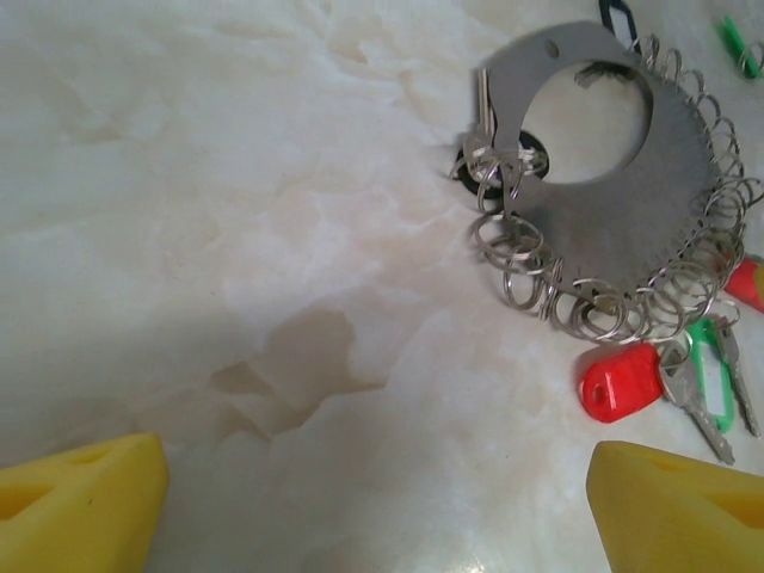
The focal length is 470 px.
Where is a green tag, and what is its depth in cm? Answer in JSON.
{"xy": [712, 370], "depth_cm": 20.0}
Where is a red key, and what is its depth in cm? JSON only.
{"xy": [622, 384], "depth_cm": 16.5}
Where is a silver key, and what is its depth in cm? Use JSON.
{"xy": [725, 337], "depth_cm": 20.7}
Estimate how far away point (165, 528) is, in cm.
9.9
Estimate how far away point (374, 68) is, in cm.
16.4
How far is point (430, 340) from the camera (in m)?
0.14
